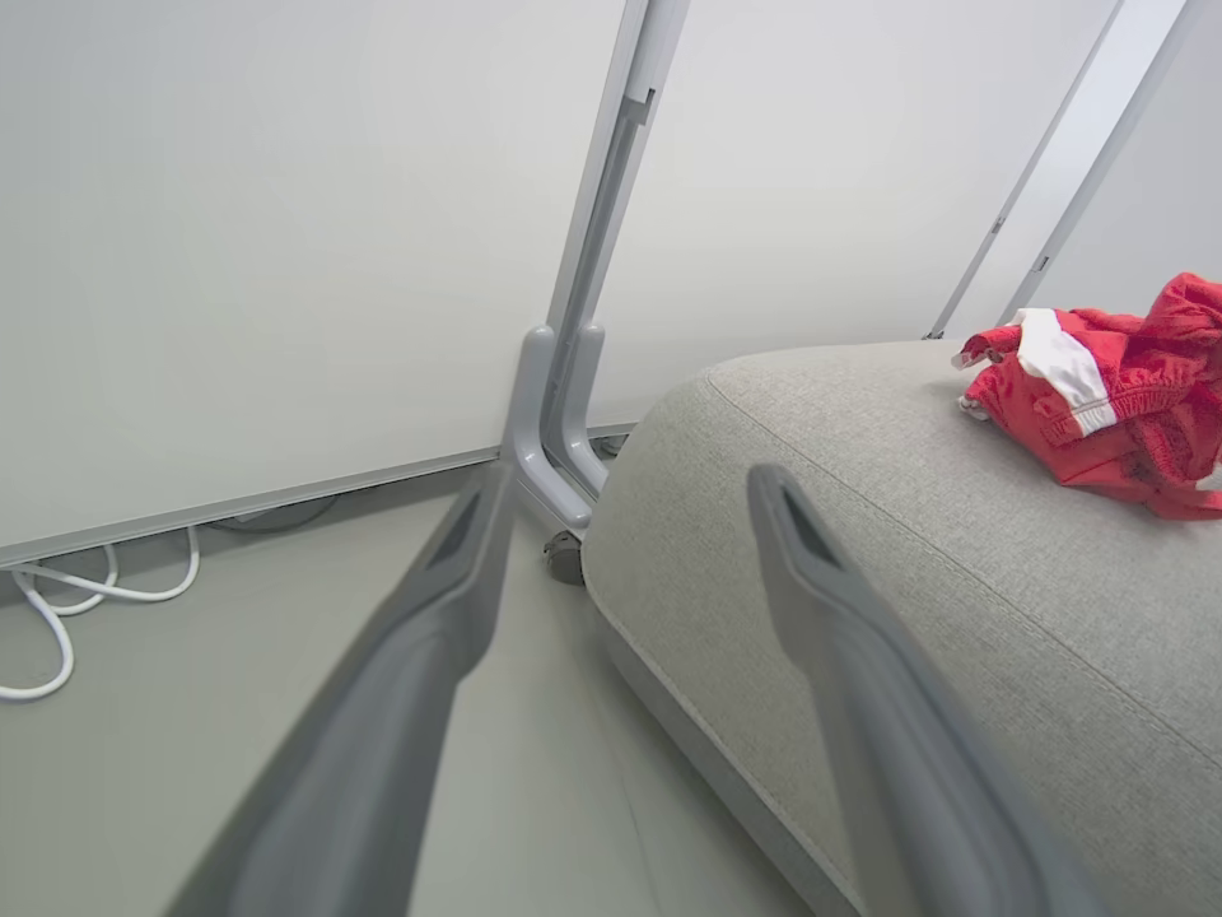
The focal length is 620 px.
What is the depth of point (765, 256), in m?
0.894
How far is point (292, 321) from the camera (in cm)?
51.0
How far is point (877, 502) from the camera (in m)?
0.380
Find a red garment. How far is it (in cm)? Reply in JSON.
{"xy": [1142, 399], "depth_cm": 37.1}
